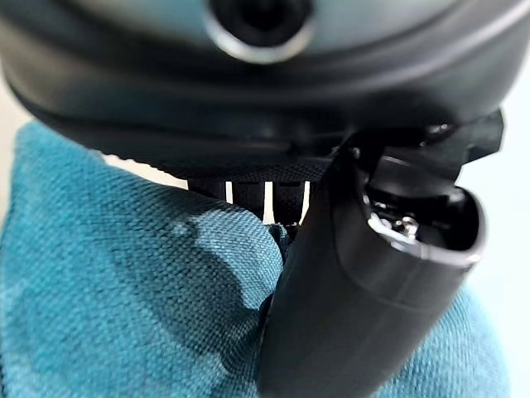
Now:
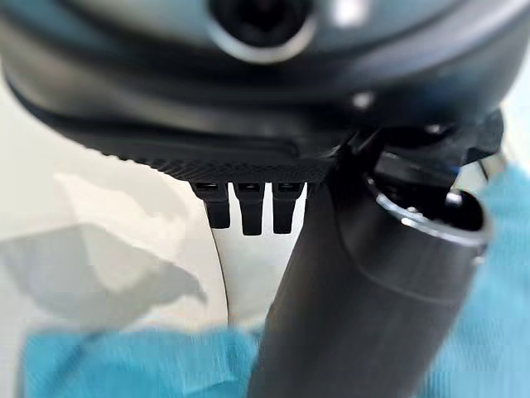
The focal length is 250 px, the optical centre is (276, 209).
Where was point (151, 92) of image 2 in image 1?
on the gripper
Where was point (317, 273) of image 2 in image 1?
on the gripper
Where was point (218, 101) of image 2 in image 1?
on the gripper
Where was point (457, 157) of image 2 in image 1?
on the gripper
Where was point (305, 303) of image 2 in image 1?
on the gripper
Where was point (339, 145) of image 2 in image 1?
on the gripper
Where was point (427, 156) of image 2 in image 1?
on the gripper
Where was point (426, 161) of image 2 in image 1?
on the gripper
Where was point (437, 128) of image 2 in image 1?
on the gripper
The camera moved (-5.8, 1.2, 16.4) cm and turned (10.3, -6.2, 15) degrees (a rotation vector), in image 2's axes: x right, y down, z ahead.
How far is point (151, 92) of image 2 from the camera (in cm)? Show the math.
Match in image 1: it moves with the camera, so can't triangulate
Depth by eye ≈ 5.0 cm
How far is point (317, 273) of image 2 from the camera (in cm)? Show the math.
Match in image 1: it moves with the camera, so can't triangulate
Depth by eye ≈ 7.4 cm
